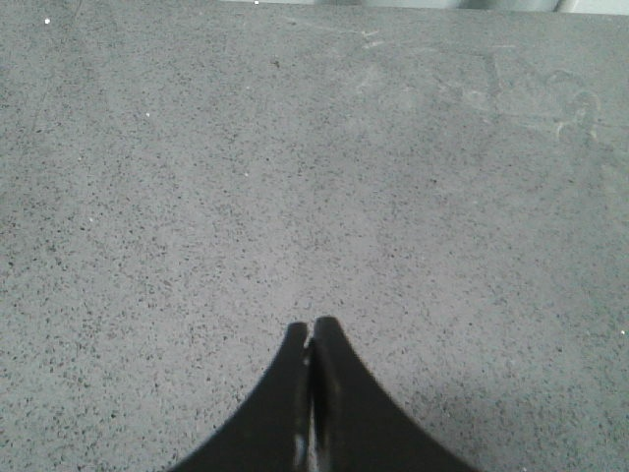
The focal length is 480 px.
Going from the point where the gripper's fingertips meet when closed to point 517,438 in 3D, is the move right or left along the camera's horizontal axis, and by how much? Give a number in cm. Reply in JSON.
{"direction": "right", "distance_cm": 12.1}

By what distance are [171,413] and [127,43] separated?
407mm

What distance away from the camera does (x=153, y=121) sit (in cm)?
45.2

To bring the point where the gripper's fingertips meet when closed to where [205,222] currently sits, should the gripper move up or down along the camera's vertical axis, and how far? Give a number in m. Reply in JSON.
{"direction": "up", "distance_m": 0.034}

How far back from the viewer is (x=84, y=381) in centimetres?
29.7

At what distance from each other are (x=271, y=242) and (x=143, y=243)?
0.096 m

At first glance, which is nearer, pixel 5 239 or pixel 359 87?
pixel 5 239

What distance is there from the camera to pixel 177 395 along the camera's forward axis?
0.969ft

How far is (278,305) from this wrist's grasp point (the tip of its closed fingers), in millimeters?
226

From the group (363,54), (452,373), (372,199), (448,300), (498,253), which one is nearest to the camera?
(452,373)

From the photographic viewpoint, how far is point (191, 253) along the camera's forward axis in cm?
36.2

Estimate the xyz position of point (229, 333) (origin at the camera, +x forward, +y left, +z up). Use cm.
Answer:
(32.4, 6.0, -7.3)

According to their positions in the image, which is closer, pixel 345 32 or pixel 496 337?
pixel 496 337

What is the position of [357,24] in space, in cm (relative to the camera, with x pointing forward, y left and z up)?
(58.6, -4.7, 24.4)

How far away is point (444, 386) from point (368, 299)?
7.7 cm

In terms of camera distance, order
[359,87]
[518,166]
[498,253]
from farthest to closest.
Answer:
[359,87] > [518,166] > [498,253]

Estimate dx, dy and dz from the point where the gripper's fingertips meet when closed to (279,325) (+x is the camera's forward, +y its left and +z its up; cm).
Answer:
(21.2, 2.7, -3.7)

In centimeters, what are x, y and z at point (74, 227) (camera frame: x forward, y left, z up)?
(36.9, 18.6, -0.1)

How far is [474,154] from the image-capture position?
455 mm

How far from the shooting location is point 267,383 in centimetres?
8.5

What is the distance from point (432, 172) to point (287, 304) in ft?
0.620

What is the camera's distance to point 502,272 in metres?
0.374

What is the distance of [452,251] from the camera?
382 mm

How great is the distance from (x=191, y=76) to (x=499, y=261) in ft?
1.148

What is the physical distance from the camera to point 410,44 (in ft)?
1.853

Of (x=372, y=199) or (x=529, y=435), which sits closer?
(x=529, y=435)

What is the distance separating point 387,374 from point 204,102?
0.312 meters
